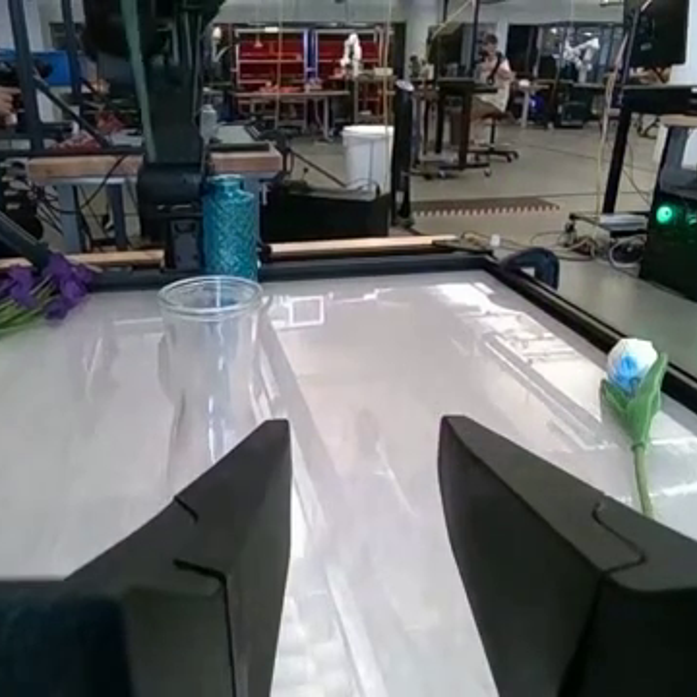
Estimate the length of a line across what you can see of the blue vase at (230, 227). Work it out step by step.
Physical size ≈ 5.7 cm
Endpoints: (204, 227), (256, 227)
Size in the image = 256 − 204 = 52 px
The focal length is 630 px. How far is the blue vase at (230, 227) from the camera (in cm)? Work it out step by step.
Distance = focal length × physical size ÷ size in the image = 630 × 5.7 ÷ 52 = 69.1 cm
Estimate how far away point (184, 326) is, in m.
0.267
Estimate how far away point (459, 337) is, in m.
0.591
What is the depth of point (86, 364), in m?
0.545
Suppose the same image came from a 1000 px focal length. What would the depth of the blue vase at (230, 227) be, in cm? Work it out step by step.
Distance = focal length × physical size ÷ size in the image = 1000 × 5.7 ÷ 52 = 109.6 cm
